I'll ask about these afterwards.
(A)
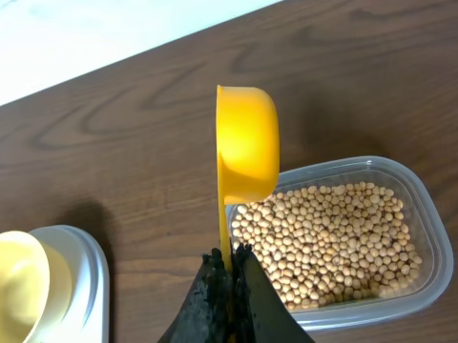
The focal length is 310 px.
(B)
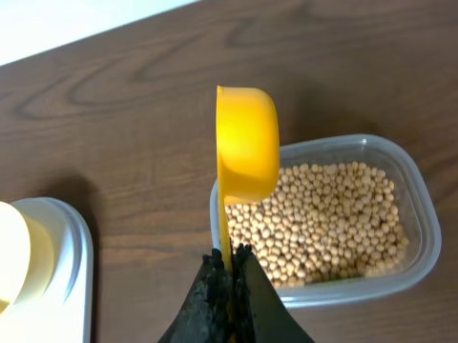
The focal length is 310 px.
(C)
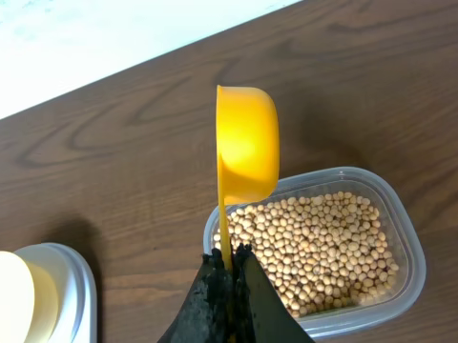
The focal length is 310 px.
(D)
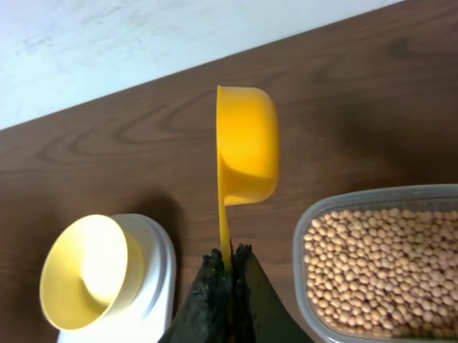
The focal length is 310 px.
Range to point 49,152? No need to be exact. 590 millimeters
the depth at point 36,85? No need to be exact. 569 millimeters
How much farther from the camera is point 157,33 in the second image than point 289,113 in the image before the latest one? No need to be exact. 60 millimeters
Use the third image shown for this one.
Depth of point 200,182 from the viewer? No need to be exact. 372 millimeters
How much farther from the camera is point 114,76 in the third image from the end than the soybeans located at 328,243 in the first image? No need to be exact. 170 millimeters
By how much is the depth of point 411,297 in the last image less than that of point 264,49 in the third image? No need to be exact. 195 millimeters
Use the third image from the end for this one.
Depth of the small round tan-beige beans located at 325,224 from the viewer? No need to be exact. 255 millimeters
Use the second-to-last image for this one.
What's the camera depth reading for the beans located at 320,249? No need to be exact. 265 millimeters
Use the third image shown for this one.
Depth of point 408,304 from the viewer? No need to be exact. 212 millimeters
